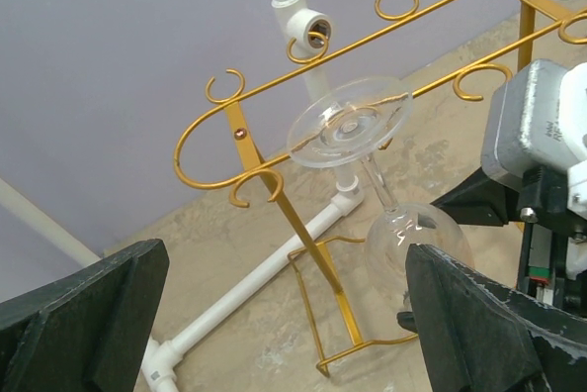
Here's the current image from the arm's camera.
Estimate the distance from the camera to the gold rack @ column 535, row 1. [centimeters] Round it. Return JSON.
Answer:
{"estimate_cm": 30}
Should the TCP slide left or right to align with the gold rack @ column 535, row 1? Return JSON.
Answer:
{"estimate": "right"}
